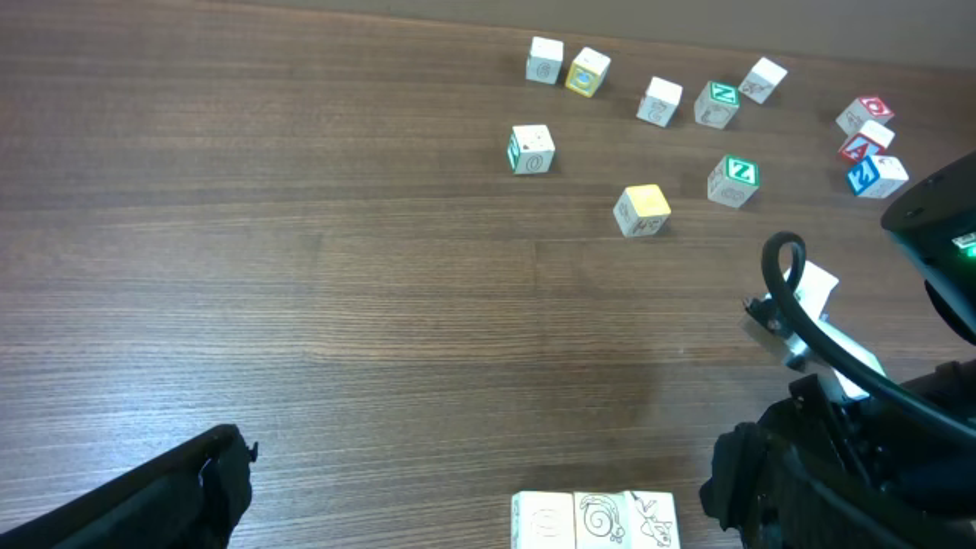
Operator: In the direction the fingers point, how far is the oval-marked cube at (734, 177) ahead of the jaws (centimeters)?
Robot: 34.8 cm.
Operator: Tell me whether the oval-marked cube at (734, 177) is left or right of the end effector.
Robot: Right.
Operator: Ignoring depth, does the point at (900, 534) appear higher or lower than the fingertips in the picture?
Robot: Lower.
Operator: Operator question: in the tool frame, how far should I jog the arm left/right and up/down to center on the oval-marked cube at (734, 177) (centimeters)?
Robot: 21.0 cm to the right, then 3.8 cm down.
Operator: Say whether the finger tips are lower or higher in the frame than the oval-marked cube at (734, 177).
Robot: Lower.
